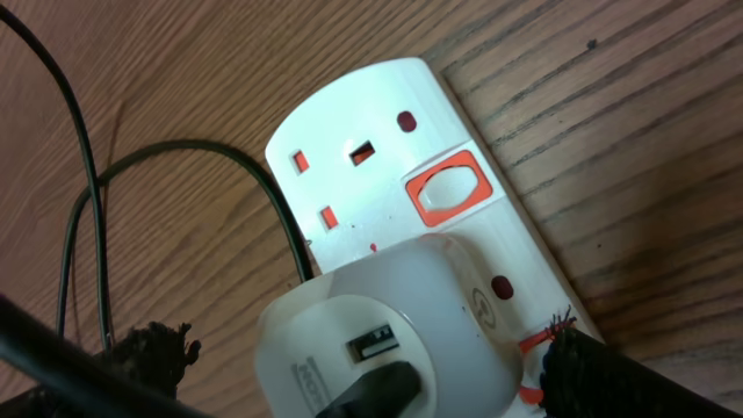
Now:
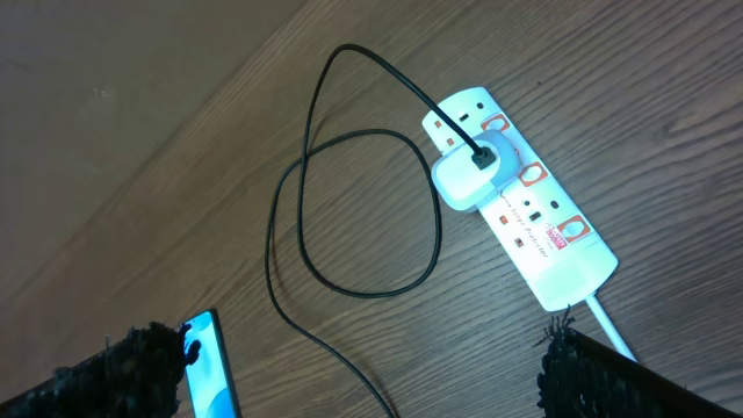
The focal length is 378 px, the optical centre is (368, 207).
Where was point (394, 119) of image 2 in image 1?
[236, 116]
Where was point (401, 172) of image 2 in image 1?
[253, 243]
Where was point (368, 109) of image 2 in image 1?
[191, 89]
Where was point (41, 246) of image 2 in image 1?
out of view
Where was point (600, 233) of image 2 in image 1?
out of view
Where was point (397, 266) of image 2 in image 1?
out of view
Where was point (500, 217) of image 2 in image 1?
out of view
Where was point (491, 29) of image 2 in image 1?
out of view
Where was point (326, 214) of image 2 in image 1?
[141, 297]
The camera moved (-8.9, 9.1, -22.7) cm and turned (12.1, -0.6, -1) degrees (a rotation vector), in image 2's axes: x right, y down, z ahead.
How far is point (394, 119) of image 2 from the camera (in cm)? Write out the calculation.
In image 1: (236, 116)
Lens distortion: small
With the camera's turn undone = (236, 116) rotated by (-12.1, 0.6, 1) degrees = (245, 196)
Disparity in x = 245 - 394 = -149 px
Pixels from centre = 245 - 368 = -123 px
Depth = (focal length · move right - pixels from centre · move ahead) / disparity = (378 · (-8.9) - (-123) · (-22.7)) / (-149) = (-3364.2 - 2792.1) / (-149) = -6156.3 / (-149) = 41.3 cm
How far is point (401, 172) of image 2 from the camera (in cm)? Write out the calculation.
In image 1: (253, 243)
Lens distortion: small
With the camera's turn undone = (253, 243) rotated by (-12.1, 0.6, 1) degrees = (251, 324)
Disparity in y = 324 - 172 = 152 px
Pixels from centre = 324 - 207 = 117 px
Depth = (focal length · move down - pixels from centre · move ahead) / disparity = (378 · 9.1 - 117 · (-22.7)) / 152 = (3439.8 - (-2655.9)) / 152 = 6095.7 / 152 = 40.1 cm
